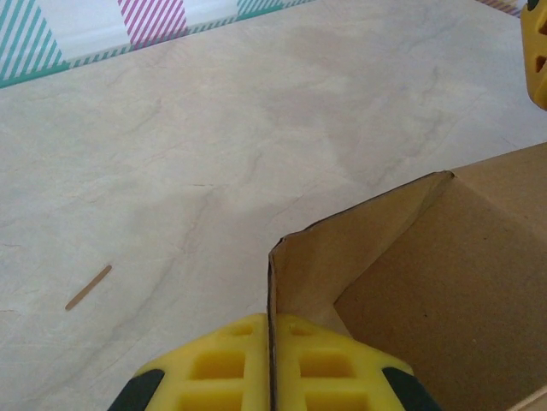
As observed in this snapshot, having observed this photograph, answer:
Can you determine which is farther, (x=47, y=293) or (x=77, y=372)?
(x=47, y=293)

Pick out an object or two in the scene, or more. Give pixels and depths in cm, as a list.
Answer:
- small wooden stick [88, 287]: 23.9 cm

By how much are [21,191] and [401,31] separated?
522 millimetres

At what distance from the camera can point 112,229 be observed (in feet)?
0.882

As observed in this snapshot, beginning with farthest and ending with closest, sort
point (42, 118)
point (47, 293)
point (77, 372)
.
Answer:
point (42, 118), point (47, 293), point (77, 372)

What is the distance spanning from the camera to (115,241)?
26.2 centimetres

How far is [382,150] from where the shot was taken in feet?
1.100

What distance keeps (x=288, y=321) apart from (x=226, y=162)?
24.9 centimetres

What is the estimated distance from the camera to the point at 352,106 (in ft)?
1.238

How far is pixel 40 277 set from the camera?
0.795 ft

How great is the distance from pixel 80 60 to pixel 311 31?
0.321 m

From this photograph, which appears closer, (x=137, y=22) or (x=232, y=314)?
(x=232, y=314)

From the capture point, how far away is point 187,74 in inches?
16.09

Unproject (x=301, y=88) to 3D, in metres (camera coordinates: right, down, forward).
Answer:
(0.039, -0.139, 0.396)

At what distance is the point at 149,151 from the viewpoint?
0.325 metres

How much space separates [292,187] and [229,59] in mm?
227

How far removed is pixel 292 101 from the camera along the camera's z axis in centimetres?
38.0

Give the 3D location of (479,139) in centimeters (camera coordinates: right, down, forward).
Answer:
(22.2, -7.0, 34.9)
